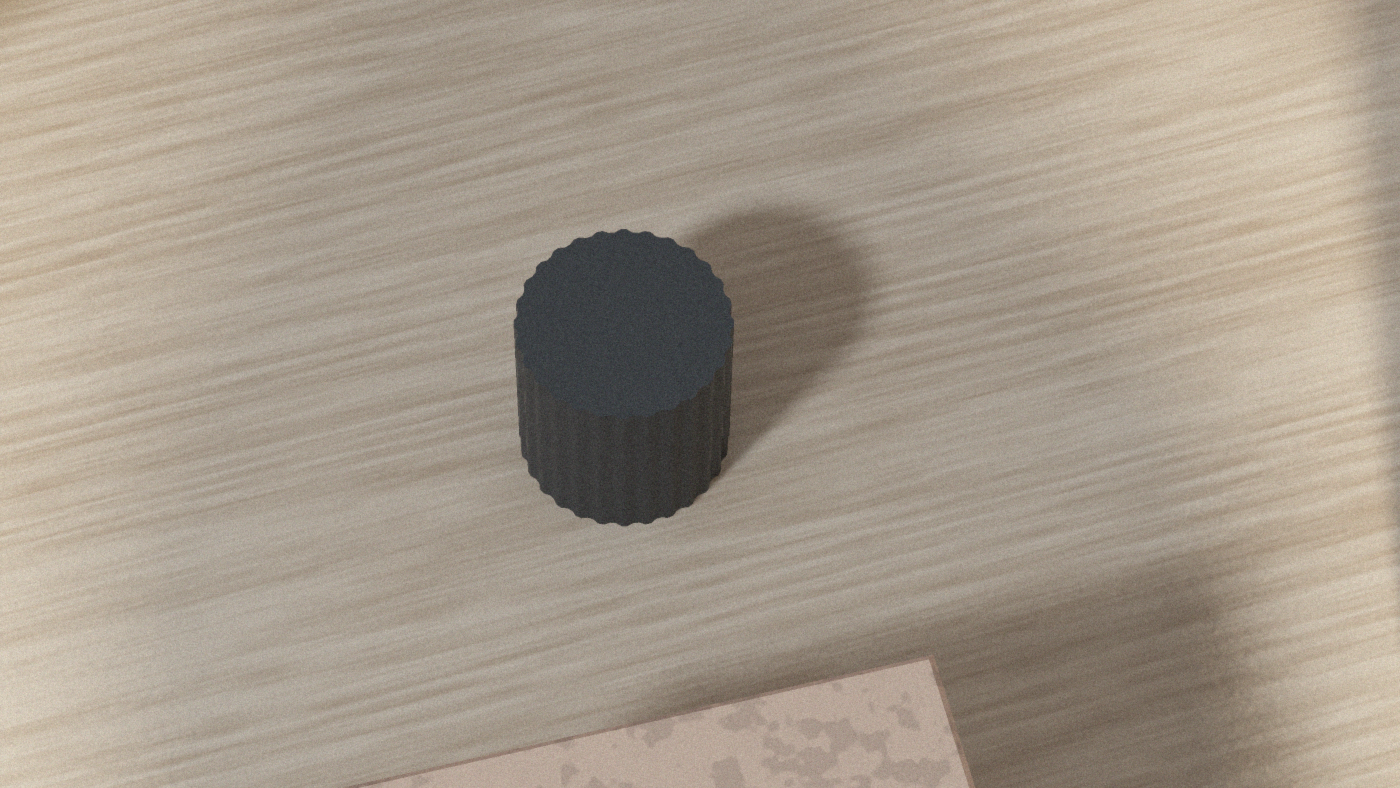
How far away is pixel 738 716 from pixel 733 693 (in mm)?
65

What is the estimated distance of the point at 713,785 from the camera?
1.391 ft

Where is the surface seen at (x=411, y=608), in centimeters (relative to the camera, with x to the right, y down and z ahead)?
(-3.6, 2.7, 49.8)

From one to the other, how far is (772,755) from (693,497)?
8.3cm

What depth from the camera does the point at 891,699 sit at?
0.43 m

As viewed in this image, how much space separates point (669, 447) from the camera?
48.9 centimetres

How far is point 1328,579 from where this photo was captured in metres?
0.50

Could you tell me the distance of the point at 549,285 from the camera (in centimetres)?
48.9

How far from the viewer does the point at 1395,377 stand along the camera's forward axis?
0.52 metres

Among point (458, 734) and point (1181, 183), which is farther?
point (1181, 183)

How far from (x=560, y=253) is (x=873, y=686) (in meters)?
0.09

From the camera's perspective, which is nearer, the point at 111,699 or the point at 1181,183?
the point at 111,699

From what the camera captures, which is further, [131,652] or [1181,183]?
[1181,183]

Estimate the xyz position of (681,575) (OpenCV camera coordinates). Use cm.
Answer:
(-0.2, 2.3, 50.1)

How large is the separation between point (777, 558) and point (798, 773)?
80 millimetres

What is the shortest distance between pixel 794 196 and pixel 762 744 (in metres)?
0.12

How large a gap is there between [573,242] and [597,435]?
0.082 feet

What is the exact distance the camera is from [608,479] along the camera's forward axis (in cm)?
49.4

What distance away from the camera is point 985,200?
529 millimetres

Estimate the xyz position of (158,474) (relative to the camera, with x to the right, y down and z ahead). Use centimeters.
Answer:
(-6.9, 1.0, 50.7)

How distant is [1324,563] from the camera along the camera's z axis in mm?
503
